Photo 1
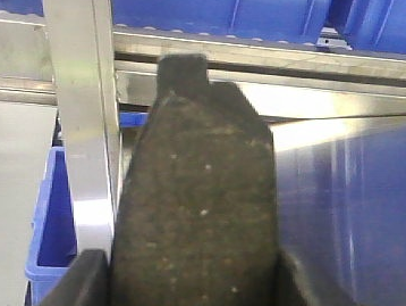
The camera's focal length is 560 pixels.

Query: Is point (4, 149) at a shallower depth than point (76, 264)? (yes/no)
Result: No.
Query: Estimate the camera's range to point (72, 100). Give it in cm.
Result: 60.1 cm.
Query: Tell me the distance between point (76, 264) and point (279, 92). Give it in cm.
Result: 56.3 cm.
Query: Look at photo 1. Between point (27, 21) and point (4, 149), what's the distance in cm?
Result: 146.3 cm.
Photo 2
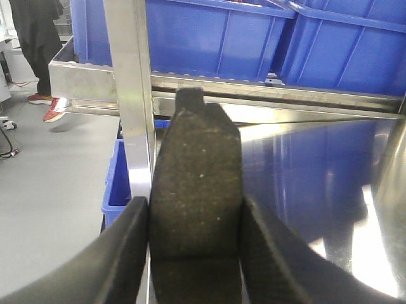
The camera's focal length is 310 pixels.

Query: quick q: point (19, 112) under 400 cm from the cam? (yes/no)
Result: Yes.
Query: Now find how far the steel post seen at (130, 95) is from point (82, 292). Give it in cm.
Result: 54.6 cm.
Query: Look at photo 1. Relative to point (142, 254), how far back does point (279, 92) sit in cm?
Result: 54.2 cm.
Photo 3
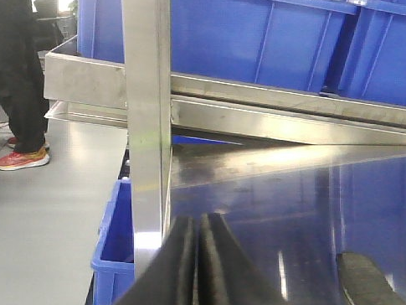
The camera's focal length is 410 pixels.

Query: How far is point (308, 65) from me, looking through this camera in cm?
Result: 74.3 cm.
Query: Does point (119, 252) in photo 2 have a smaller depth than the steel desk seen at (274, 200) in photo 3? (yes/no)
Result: Yes.
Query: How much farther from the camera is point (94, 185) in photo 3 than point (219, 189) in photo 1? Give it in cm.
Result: 196.7 cm.
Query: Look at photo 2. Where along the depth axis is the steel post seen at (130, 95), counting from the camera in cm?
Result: 58.5 cm.
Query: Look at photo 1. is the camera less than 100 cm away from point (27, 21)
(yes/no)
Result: Yes.
